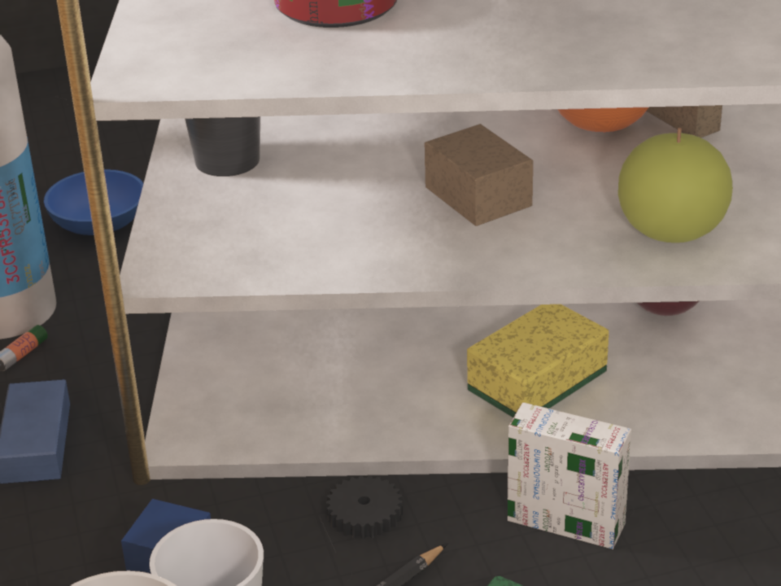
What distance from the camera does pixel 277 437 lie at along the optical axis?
1.19 meters

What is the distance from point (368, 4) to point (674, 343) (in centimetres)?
38.5

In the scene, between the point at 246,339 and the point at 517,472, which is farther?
the point at 246,339

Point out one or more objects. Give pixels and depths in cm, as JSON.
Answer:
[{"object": "bowl", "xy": [75, 203], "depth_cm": 148.5}]

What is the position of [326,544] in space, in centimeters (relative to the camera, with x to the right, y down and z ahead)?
(-4.4, 17.3, 111.1)

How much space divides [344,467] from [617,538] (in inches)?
7.98

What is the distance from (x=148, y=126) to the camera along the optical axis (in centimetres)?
162.2

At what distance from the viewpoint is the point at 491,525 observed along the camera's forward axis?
44.18 inches

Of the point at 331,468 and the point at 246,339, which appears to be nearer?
the point at 331,468

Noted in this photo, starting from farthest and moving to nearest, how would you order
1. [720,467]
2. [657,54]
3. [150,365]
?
[150,365], [720,467], [657,54]

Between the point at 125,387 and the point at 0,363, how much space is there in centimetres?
20.7

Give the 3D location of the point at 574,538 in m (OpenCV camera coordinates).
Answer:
(0.126, 0.168, 1.107)

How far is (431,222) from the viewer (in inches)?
45.34

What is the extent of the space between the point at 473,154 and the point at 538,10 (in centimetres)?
11.7

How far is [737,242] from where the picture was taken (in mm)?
1117

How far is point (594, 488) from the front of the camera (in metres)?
1.07

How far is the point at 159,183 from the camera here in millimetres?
1209

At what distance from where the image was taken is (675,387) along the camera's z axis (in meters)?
1.22
